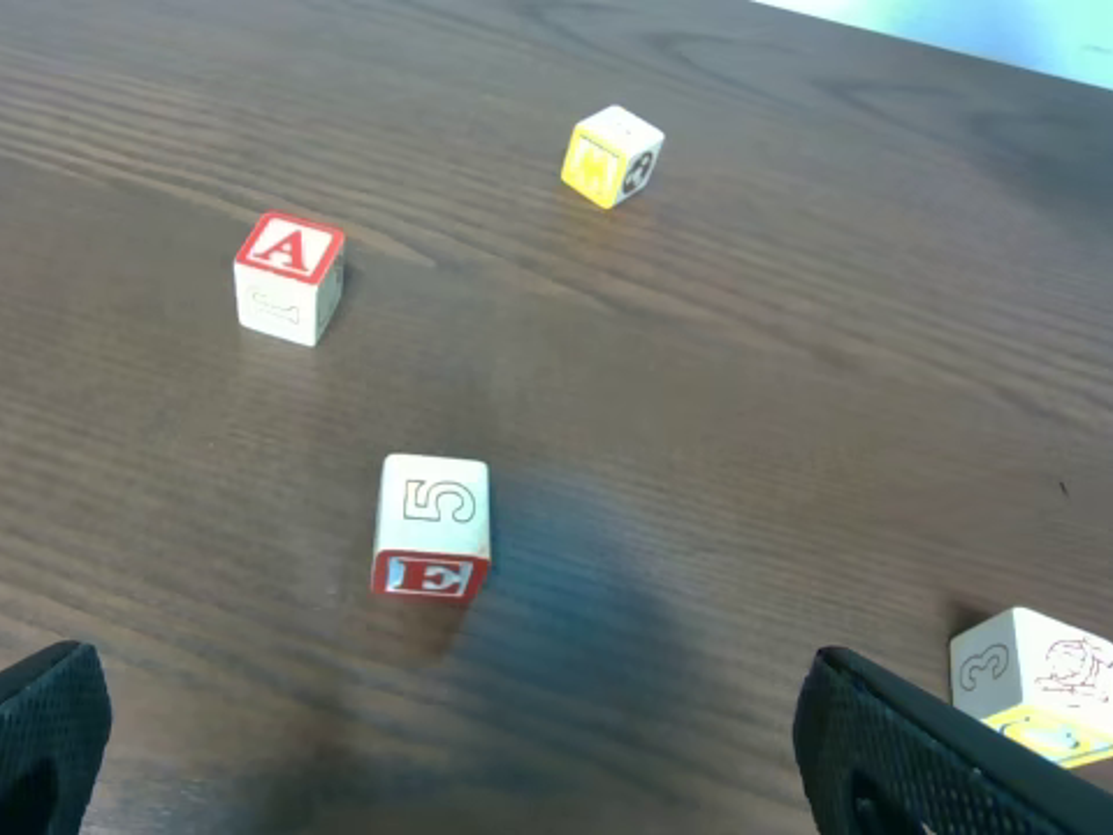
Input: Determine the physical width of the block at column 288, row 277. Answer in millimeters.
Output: It's about 37 millimeters across.
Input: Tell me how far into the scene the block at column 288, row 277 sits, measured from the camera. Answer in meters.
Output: It's 0.247 meters away.
